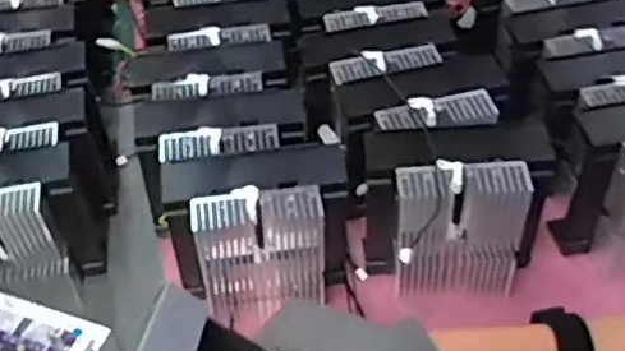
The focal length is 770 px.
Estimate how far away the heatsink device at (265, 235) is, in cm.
59.5
